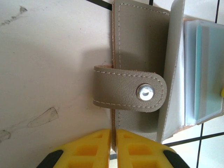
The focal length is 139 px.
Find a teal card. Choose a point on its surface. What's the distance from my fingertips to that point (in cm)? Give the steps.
Where the fingertips would meet: pixel (113, 135), depth ≈ 9.4 cm
Teal card: pixel (210, 69), depth ≈ 13.2 cm
Forward = object depth − fingertip depth = 13.2 − 9.4 = 3.8 cm
Right of the fingertips ≈ 9.4 cm
Down from the fingertips ≈ -4.9 cm
Distance = √(forward² + right² + down²) = √(3.8² + 9.4² + (-4.9)²) = 11.3 cm
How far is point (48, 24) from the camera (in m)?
0.070
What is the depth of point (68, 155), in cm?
6.1
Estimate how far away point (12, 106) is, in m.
0.065
